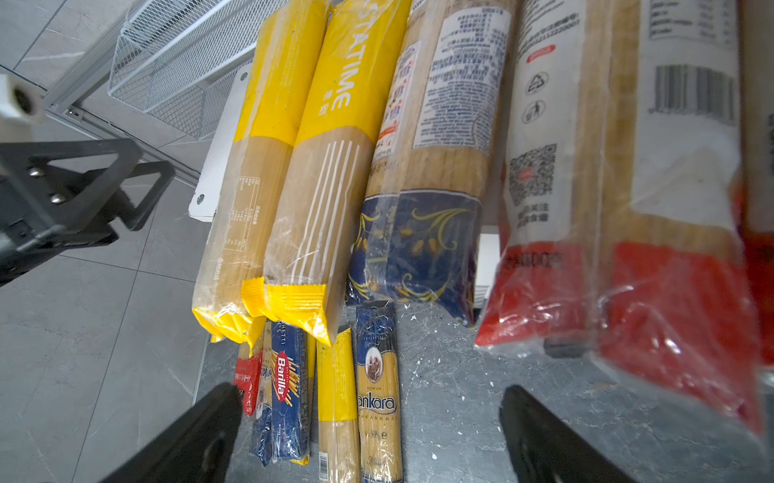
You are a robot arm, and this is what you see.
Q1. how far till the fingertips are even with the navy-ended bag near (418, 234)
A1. 2.3 inches or so.

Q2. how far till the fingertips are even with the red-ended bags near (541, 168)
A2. 2.2 inches or so.

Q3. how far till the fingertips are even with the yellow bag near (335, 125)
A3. 5.2 inches or so.

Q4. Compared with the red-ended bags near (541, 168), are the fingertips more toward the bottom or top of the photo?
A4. The fingertips are nearer the bottom of the photo than the red-ended bags near (541, 168).

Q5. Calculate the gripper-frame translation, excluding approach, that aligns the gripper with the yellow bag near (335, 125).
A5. Roughly 0.8 inches to the left and 2.8 inches up.

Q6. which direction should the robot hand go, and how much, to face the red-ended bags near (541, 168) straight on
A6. Shift 2.9 inches to the right and 2.4 inches up.

